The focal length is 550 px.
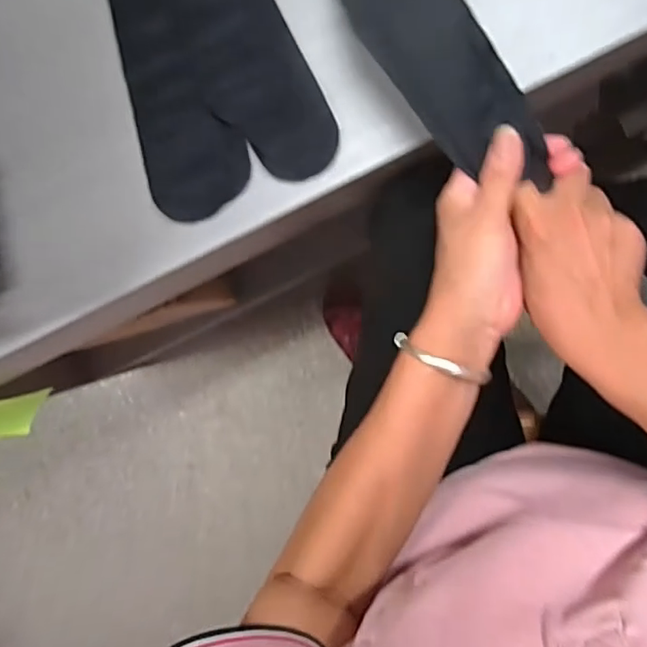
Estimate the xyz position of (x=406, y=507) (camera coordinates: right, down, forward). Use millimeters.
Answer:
(56, 114, 368)

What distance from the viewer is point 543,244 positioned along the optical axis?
12.93 inches

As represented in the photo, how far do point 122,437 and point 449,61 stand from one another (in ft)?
3.519

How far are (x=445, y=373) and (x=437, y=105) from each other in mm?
175

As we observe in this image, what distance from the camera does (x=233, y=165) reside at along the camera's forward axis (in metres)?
0.416

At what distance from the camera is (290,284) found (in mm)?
992

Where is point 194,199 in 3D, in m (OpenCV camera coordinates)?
(-0.097, -0.099, 0.419)

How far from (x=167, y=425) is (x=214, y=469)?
13.3 cm

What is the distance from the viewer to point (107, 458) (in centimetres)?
120.8

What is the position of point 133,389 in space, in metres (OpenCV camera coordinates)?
(-0.385, 0.122, 1.185)

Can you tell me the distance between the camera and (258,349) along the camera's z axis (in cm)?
116.0

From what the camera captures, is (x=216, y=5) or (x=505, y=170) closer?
(x=505, y=170)

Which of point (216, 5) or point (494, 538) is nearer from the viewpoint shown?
point (494, 538)

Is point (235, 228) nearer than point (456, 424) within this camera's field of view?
No

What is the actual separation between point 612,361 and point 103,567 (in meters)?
1.164

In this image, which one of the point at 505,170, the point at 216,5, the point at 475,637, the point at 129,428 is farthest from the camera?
the point at 129,428

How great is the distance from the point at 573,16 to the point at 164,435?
1.053 m

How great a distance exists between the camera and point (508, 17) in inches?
15.75

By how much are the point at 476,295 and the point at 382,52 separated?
6.83 inches

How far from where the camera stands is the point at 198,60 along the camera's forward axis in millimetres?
408

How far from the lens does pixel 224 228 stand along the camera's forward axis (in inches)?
16.61

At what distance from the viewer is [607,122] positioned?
910 millimetres

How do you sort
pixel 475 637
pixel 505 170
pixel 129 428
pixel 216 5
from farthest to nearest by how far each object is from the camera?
pixel 129 428 > pixel 216 5 > pixel 505 170 > pixel 475 637
